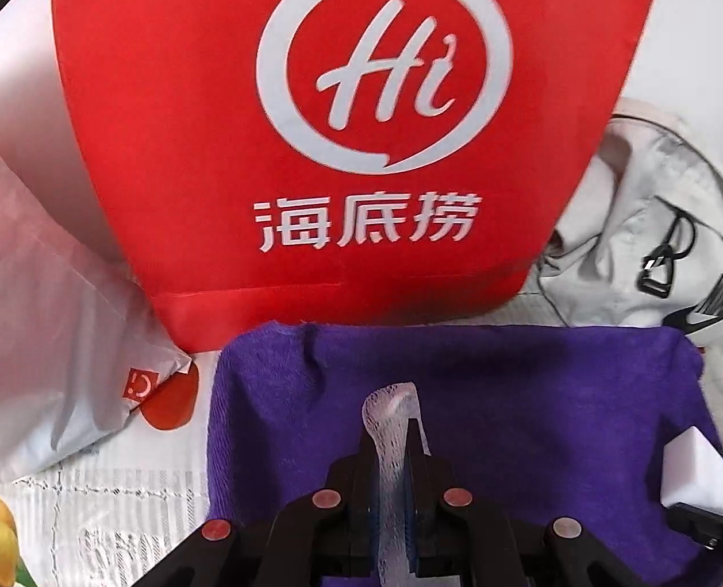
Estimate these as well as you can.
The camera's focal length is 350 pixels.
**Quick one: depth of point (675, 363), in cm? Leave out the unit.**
19.3

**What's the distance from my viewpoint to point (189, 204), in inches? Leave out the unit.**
4.8

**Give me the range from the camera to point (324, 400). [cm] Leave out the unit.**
17.4

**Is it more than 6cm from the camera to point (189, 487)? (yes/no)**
Yes.

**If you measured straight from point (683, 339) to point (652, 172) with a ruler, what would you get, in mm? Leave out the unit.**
146

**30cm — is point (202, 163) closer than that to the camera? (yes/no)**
Yes.

